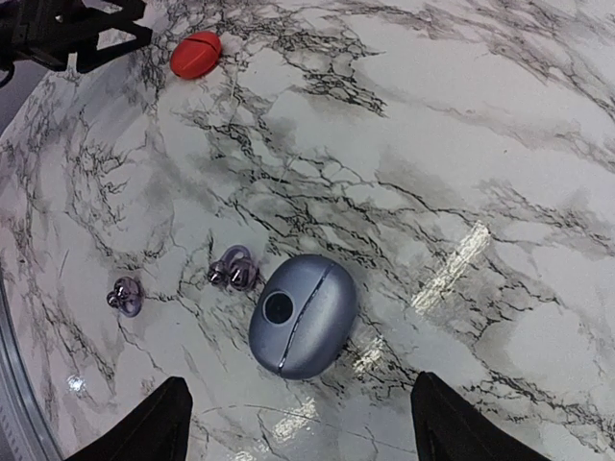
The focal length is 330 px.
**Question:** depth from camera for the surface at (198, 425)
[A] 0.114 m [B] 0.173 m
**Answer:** B

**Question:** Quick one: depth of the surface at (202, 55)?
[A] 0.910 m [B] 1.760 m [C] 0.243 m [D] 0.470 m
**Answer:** C

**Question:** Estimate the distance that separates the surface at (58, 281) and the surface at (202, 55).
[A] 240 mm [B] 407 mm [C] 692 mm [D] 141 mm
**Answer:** A

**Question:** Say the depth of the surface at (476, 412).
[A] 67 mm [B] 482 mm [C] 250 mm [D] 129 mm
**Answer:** A

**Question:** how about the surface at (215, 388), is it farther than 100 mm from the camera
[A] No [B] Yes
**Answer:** B

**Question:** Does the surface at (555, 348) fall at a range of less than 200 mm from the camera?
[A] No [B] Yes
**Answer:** B

